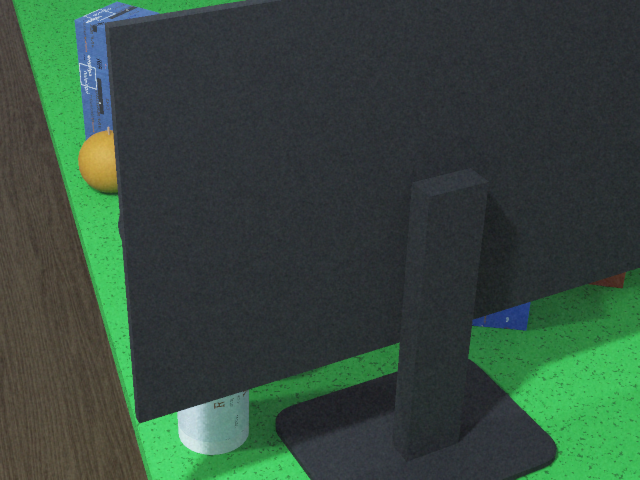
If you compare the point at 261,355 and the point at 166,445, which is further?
the point at 166,445

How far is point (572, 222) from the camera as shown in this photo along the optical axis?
1.01 meters

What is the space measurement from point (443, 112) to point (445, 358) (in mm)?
221

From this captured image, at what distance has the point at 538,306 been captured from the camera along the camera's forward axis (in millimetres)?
1243

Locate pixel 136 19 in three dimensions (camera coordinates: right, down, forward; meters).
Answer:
(-0.115, -0.139, 0.722)

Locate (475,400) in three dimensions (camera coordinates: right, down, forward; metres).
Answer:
(0.148, 0.152, 1.091)

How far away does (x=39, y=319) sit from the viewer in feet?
8.44

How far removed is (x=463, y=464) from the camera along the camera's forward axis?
1016 millimetres

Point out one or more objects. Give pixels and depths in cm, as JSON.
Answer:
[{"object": "monitor", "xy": [368, 208], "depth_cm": 88.6}]

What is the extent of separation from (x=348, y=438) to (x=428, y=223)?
253 mm

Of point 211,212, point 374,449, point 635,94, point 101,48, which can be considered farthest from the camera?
point 101,48

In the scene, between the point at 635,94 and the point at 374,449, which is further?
the point at 374,449

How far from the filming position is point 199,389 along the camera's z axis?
894 mm

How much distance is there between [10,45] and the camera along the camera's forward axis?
153.48 inches

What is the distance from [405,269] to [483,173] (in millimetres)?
100

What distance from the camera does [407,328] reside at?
956 mm

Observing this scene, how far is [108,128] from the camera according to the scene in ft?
4.58

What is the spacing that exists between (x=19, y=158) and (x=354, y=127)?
2.53 metres
